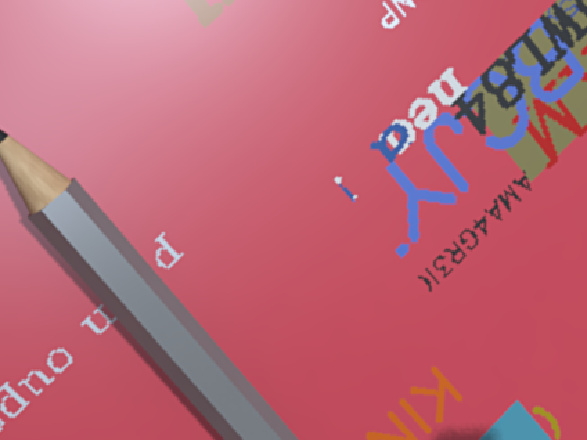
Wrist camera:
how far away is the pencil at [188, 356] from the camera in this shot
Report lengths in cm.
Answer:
14.9
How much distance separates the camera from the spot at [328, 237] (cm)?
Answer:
16.2
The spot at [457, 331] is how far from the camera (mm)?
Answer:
172
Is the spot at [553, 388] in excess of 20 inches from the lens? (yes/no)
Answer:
no
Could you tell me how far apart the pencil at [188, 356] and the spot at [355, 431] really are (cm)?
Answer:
3.5
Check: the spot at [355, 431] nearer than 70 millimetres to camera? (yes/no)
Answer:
no
